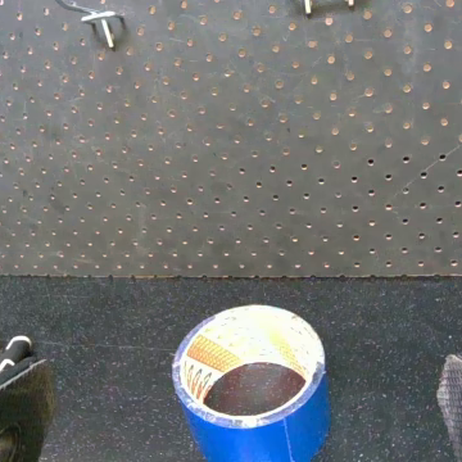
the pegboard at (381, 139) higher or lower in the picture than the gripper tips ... higher
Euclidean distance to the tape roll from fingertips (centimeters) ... 21.0
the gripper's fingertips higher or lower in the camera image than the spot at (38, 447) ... higher
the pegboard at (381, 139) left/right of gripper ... right
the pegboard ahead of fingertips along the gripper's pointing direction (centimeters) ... 23.6
